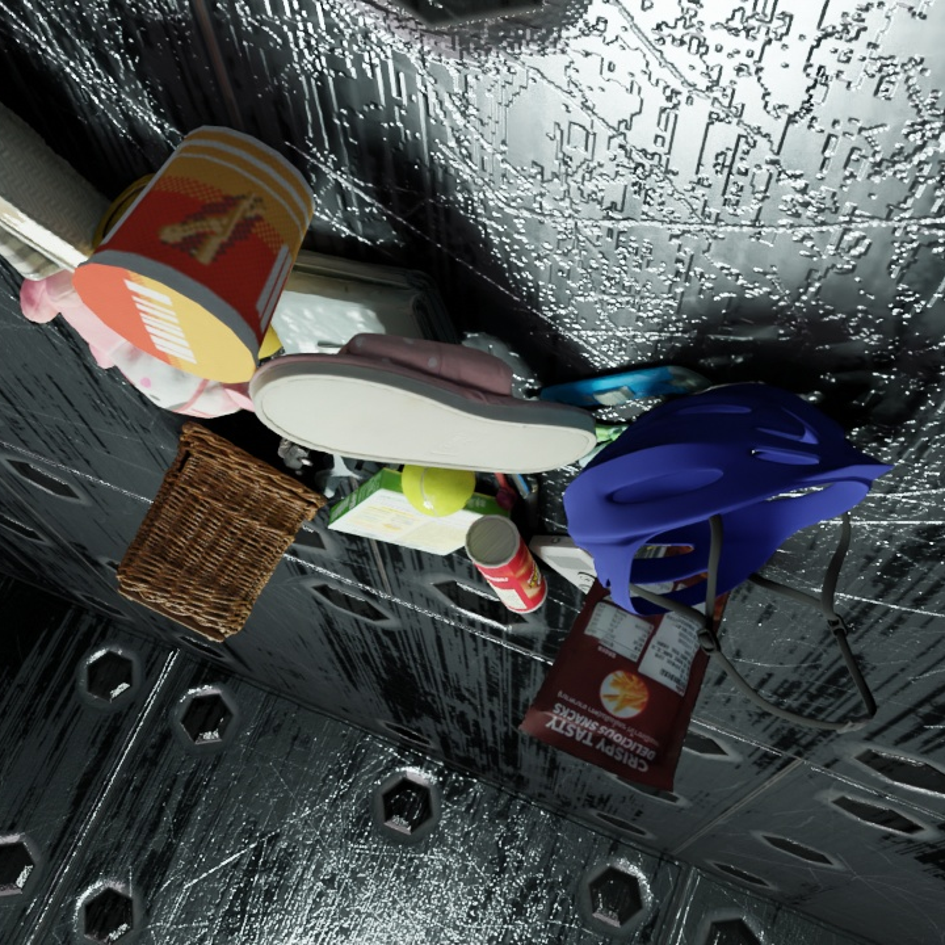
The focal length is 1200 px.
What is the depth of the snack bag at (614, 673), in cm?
102.2
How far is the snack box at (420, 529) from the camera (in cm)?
118.2
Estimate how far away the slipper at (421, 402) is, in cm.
82.4
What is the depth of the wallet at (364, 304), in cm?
85.8
